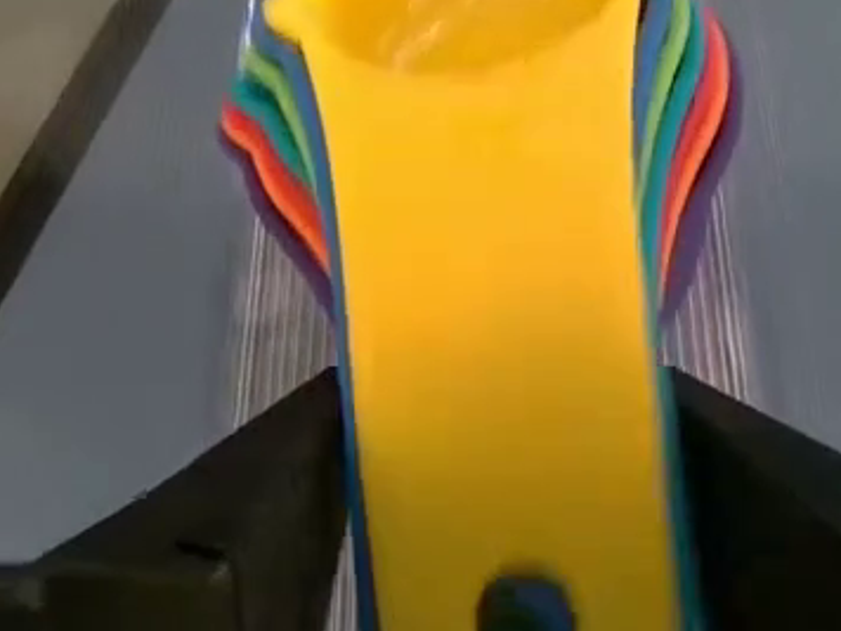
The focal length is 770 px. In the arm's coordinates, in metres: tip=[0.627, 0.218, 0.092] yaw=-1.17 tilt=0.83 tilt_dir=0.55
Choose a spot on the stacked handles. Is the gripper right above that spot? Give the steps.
Stacked handles: at (509, 400)
Where the gripper would land: (518, 414)
Gap right in the image ~ 0.001 m
Gap up in the image ~ -0.006 m
Image right, in the arm's axes = (cos(yaw), sin(yaw)) = (cos(-1.17), sin(-1.17)) = (0.390, -0.921)
Image up, in the arm's axes = (-sin(yaw), cos(yaw)) = (0.921, 0.390)
Move = gap right * image right + gap up * image up = 0.001 * (0.390, -0.921) + (-0.006) * (0.921, 0.390) = (-0.005, -0.003) m
New position = tip + move = (0.627, 0.218) + (-0.005, -0.003) = (0.622, 0.215) m
Length of the move = sqrt((-0.005)**2 + (-0.003)**2) = 0.006 m
Lined up (within 0.02 m)? 0.006 < 0.02, so yes
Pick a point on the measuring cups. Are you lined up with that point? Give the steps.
Measuring cups: at (473, 22)
Where the gripper would land: (518, 414)
Gap right in the image ~ -0.002 m
Gap up in the image ~ 0.044 m
Image right, in the arm's axes = (cos(yaw), sin(yaw)) = (cos(-1.17), sin(-1.17)) = (0.390, -0.921)
Image up, in the arm's axes = (-sin(yaw), cos(yaw)) = (0.921, 0.390)
Move = gap right * image right + gap up * image up = -0.002 * (0.390, -0.921) + 0.044 * (0.921, 0.390) = (0.040, 0.019) m
New position = tip + move = (0.627, 0.218) + (0.040, 0.019) = (0.667, 0.237) m
Length of the move = sqrt(0.040**2 + 0.019**2) = 0.044 m
Lined up (within 0.02 m)? 0.044 >= 0.02, so no
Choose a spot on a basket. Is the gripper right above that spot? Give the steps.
Basket: at (178, 246)
Where the gripper would land: (518, 414)
Gap right in the image ~ -0.089 m
Gap up in the image ~ 0.065 m
Image right, in the arm's axes = (cos(yaw), sin(yaw)) = (cos(-1.17), sin(-1.17)) = (0.390, -0.921)
Image up, in the arm's axes = (-sin(yaw), cos(yaw)) = (0.921, 0.390)
Move = gap right * image right + gap up * image up = -0.089 * (0.390, -0.921) + 0.065 * (0.921, 0.390) = (0.025, 0.107) m
New position = tip + move = (0.627, 0.218) + (0.025, 0.107) = (0.652, 0.325) m
Length of the move = sqrt(0.025**2 + 0.107**2) = 0.110 m
Lined up (within 0.02 m)? 0.110 >= 0.02, so no
